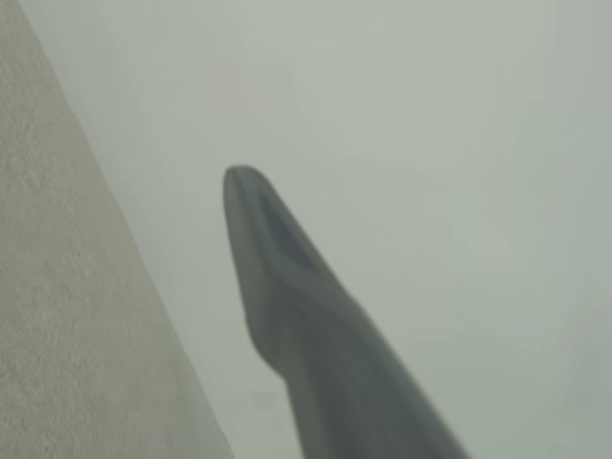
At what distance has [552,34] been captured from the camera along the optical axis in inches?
26.75

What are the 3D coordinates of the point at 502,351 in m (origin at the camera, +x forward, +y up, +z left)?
(0.988, -0.166, -0.262)

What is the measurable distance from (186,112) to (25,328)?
42.2cm

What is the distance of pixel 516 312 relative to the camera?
94.0 cm

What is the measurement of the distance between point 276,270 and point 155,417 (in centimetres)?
41.0

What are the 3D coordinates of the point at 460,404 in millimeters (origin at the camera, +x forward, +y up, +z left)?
(1058, -261, -219)

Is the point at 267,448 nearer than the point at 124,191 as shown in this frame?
No

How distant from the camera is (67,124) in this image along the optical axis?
41.4 cm

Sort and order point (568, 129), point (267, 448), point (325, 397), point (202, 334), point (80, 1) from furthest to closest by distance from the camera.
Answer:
point (267, 448) > point (202, 334) > point (568, 129) > point (80, 1) > point (325, 397)

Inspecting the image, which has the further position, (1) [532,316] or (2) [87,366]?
(1) [532,316]

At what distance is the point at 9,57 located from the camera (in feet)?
1.101

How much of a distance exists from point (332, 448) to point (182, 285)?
785 mm

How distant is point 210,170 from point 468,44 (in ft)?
0.999

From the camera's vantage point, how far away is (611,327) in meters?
0.977

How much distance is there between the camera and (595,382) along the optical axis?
1053 millimetres

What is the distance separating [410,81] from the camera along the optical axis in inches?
27.16

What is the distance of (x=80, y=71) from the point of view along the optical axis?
2.018 ft

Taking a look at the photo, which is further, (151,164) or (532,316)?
(532,316)

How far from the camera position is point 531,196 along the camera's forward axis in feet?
2.667

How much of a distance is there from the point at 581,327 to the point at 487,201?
0.275 meters

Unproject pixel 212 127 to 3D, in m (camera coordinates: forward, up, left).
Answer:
(0.686, 0.113, 0.104)

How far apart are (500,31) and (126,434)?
1.742 ft

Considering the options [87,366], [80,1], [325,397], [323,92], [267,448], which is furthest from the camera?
[267,448]
